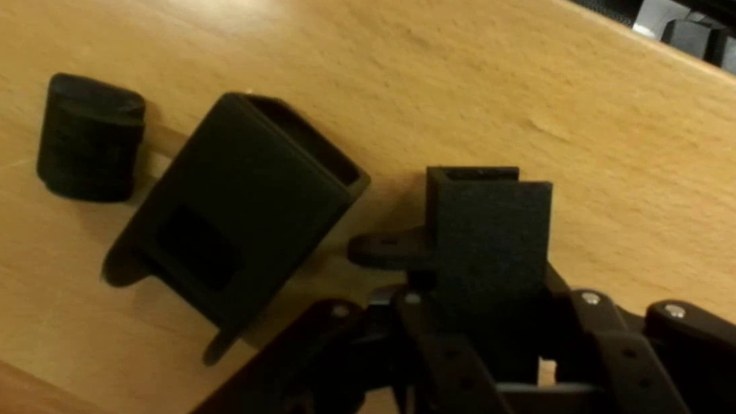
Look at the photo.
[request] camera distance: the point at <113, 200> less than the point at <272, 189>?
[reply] no
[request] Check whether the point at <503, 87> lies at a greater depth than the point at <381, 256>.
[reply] yes
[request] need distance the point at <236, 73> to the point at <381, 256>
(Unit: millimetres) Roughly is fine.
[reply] roughly 86mm
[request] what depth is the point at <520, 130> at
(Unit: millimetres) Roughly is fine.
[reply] roughly 165mm
